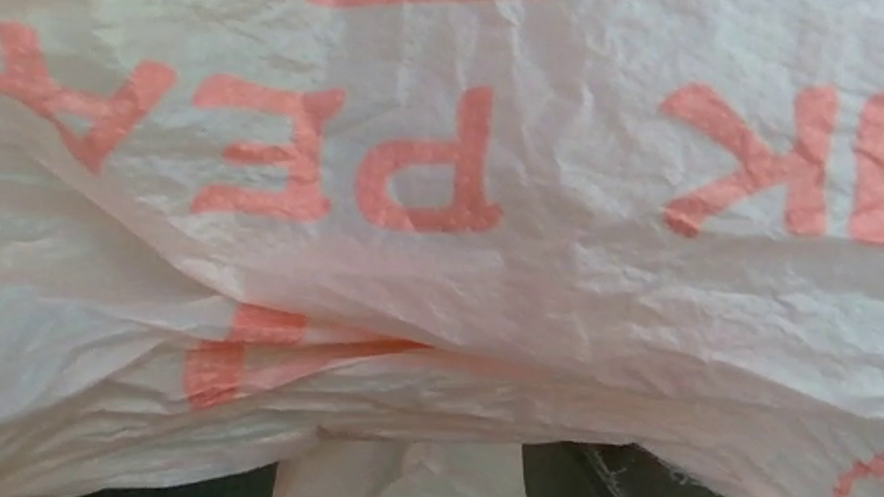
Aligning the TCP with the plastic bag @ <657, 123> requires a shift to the right.
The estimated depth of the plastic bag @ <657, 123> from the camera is 9.1 cm.
